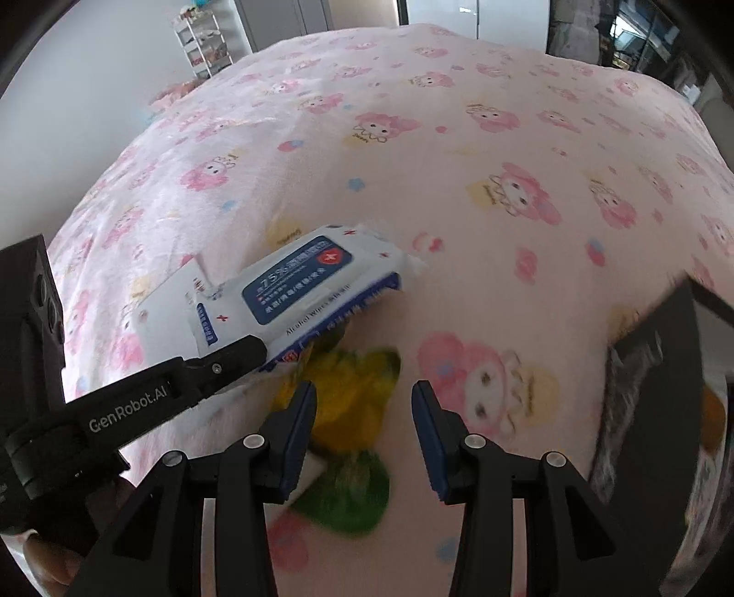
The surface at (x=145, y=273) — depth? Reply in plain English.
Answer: 23.3 centimetres, roughly.
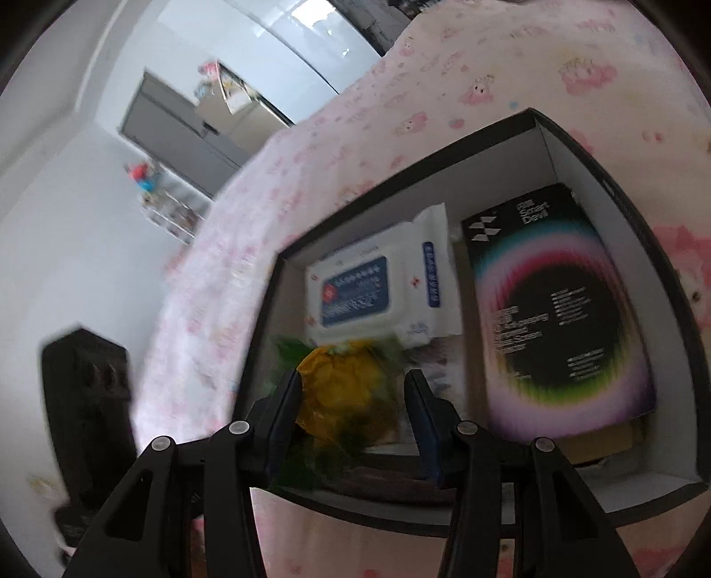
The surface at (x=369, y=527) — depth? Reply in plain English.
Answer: 18.1 centimetres, roughly.
